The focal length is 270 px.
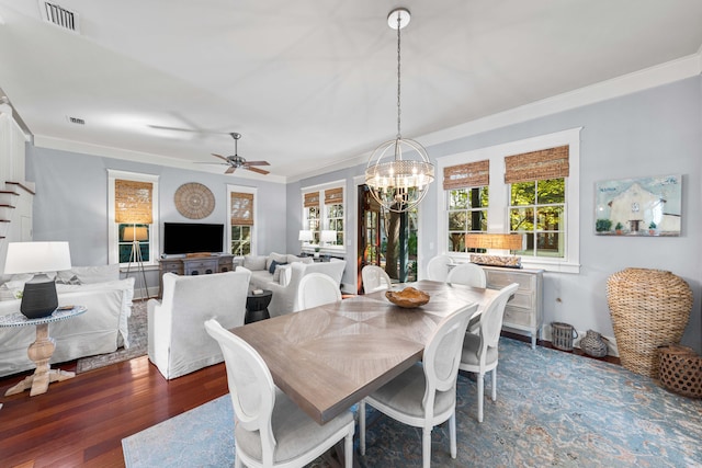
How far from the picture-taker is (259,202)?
714cm

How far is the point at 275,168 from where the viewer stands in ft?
21.7

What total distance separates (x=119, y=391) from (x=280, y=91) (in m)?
3.22

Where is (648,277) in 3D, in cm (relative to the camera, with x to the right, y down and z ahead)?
(273, 40, 249)

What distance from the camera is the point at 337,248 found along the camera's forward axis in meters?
6.11

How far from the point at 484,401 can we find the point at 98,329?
3783 mm

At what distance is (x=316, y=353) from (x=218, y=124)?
381 cm

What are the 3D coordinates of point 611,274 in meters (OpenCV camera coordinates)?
(2.74, 0.43, 2.87)

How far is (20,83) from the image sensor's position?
2855 millimetres

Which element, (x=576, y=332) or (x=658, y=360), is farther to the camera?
(x=576, y=332)

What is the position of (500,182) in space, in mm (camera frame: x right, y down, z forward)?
(2000, -689, 3641)

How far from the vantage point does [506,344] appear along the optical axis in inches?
126

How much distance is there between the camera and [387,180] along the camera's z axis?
7.43ft

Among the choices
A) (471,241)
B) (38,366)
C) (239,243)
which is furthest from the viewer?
(239,243)

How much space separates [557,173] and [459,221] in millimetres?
1327

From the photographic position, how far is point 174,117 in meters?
3.73

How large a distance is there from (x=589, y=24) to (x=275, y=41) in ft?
7.92

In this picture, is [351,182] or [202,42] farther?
[351,182]

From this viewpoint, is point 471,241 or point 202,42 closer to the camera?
point 202,42

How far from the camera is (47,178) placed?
4.57 metres

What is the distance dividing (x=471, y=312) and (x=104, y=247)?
21.0 ft

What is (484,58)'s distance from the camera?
96.3 inches

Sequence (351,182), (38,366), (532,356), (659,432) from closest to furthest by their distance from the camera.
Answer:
(659,432)
(38,366)
(532,356)
(351,182)
